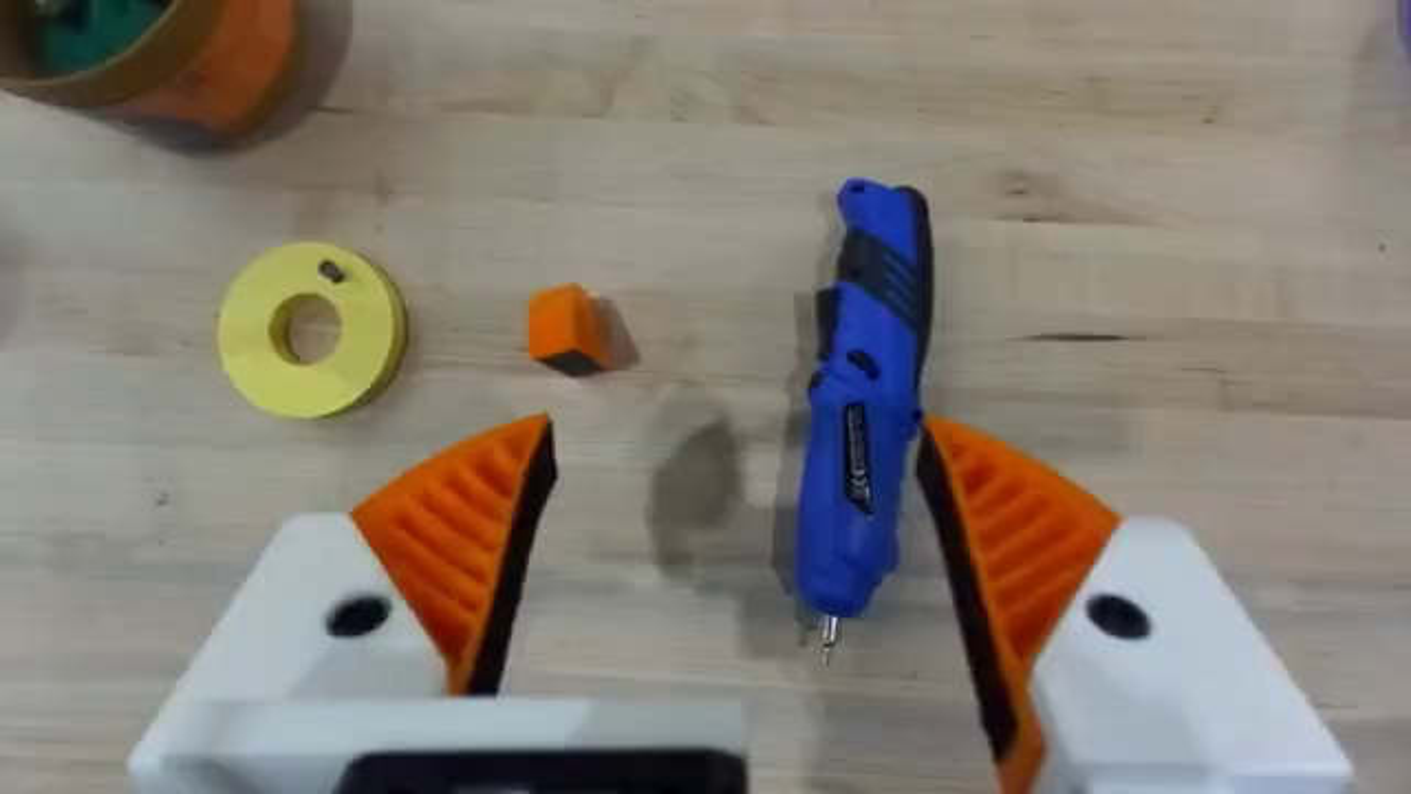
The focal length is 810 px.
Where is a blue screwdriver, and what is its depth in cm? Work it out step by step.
Position in the image: (874, 305)
Endpoints: (849, 616), (884, 187)
Size in pixels = √((884 − 849)² + (616 − 187)²) = 430 px
Actual size ≈ 20.4 cm
Depth = focal length × actual size / size in pixels = 810 × 20.4 / 430 = 38.4 cm
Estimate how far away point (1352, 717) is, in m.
0.40
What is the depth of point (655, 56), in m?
0.43
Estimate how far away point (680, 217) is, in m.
0.43
